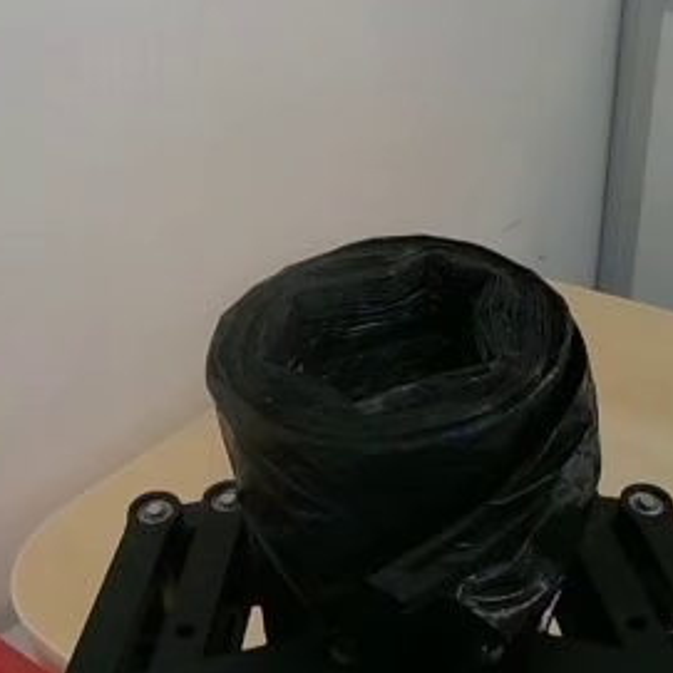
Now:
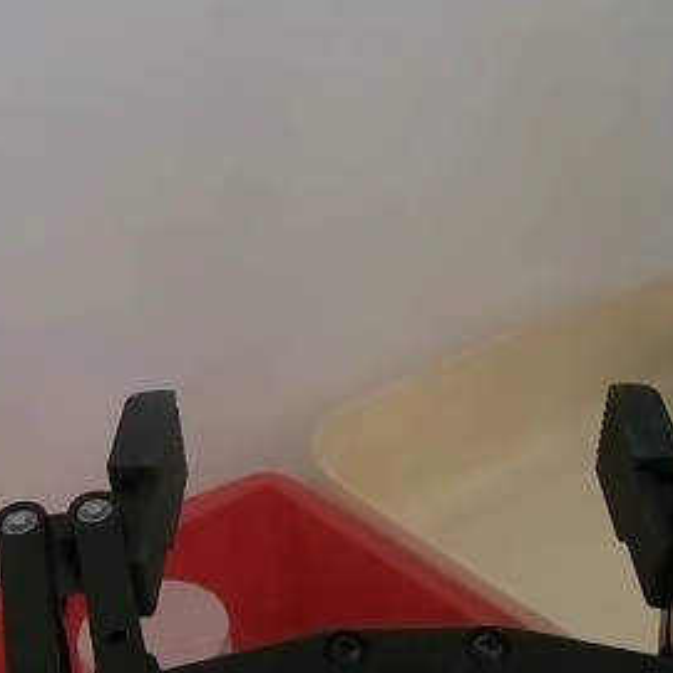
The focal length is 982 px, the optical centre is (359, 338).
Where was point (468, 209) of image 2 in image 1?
[189, 244]
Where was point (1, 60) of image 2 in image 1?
out of view
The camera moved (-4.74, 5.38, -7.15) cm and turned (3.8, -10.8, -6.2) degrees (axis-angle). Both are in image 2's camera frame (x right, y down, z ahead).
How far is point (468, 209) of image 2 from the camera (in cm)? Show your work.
Match in image 1: (189, 244)
Lens distortion: small
With the camera's turn undone = (189, 244) rotated by (-3.8, 10.8, 6.2) degrees = (383, 303)
Parallax in y = 303 - 209 = 94 px
Pixels from centre = 303 - 338 = -35 px
Depth = (focal length · move down - pixels from centre · move ahead) / parallax = (982 · 5.38 - (-35) · (-7.15)) / 94 = (5283.16 - 250.25) / 94 = 5032.91 / 94 = 53.5 cm
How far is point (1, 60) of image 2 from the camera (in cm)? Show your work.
Match in image 1: out of view, so can't triangulate
Depth ≈ 36.0 cm
